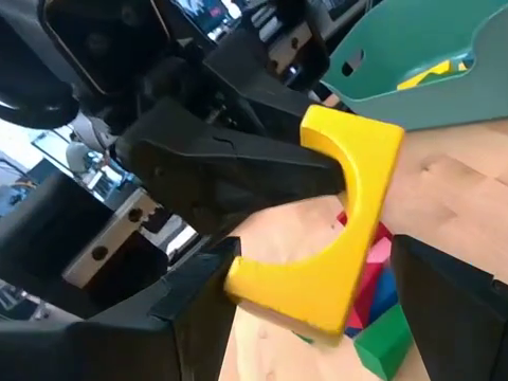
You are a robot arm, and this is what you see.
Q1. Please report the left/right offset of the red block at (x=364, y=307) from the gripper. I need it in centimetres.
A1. Something like 5cm right.

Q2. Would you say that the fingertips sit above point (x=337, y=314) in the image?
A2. Yes.

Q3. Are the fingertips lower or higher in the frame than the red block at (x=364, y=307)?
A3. In the frame, the fingertips appear higher than the red block at (x=364, y=307).

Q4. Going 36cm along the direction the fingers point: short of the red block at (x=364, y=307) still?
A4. No.

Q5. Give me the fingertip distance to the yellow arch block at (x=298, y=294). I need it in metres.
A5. Around 0.03m, I'd say.

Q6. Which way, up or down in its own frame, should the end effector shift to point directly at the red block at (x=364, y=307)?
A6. You'd move down.

